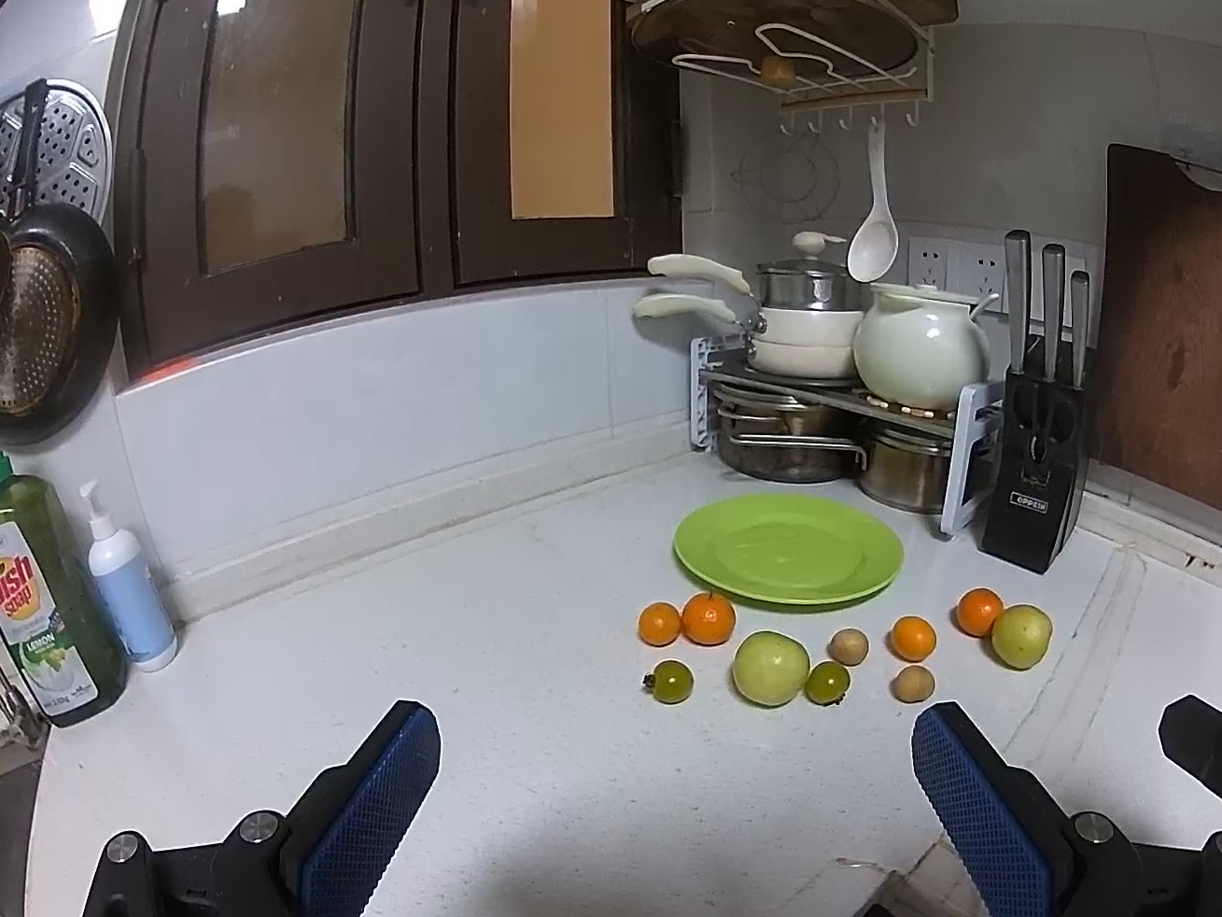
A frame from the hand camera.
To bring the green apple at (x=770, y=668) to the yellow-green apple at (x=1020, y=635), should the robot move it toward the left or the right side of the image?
right
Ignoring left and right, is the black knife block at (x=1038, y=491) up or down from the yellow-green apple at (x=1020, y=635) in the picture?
up
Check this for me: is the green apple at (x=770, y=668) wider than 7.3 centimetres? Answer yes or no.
no
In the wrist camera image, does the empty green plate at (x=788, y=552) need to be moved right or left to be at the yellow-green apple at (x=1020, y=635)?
right
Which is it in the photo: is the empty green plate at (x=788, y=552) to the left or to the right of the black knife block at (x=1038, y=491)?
left
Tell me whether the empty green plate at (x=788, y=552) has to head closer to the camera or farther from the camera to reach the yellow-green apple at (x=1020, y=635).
closer
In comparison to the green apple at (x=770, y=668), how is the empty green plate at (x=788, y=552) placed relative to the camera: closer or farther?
farther
